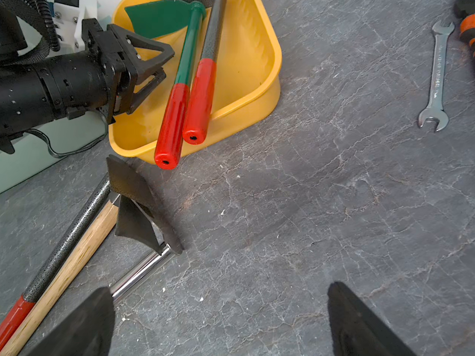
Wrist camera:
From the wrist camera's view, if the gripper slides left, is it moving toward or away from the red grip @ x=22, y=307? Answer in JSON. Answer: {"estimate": "toward"}
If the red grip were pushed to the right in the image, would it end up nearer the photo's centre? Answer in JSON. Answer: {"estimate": "yes"}
